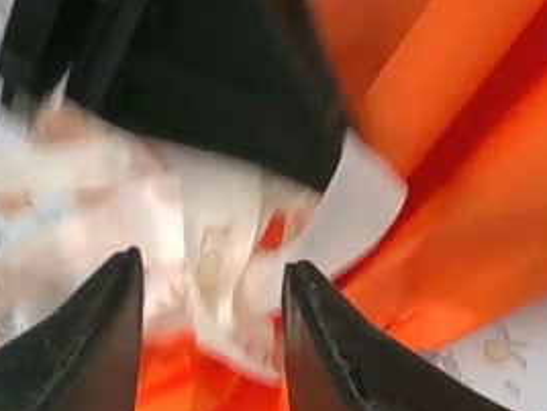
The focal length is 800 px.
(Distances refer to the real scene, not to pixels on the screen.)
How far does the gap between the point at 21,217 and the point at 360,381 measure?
0.312 meters

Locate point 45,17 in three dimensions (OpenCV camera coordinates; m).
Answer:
(-0.053, -0.043, 0.181)

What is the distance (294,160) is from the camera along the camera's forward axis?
23.1cm

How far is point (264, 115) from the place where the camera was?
0.221 m

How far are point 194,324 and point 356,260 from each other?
64 millimetres

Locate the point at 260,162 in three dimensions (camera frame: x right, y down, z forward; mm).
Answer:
(-4, -13, 233)

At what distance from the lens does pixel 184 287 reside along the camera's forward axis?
235mm

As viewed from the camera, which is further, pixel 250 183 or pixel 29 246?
pixel 29 246

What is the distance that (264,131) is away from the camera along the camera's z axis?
0.225m

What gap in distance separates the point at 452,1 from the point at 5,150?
0.240m

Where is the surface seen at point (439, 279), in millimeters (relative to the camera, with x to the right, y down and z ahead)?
(55, 24, 271)

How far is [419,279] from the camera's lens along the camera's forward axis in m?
0.271

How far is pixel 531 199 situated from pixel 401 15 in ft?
0.242

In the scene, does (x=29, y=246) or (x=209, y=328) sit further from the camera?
(x=29, y=246)

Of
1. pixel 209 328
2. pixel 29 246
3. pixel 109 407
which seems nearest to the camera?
pixel 109 407

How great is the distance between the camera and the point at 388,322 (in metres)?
0.284

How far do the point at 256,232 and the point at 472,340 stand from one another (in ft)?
0.394

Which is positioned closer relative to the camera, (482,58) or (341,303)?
(341,303)

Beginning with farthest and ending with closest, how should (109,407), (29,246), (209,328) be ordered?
(29,246) > (209,328) > (109,407)

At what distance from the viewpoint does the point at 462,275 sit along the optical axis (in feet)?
0.885

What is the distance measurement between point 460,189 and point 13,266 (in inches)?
8.27

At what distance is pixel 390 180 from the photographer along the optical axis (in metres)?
0.238

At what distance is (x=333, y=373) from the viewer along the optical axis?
3.62 inches
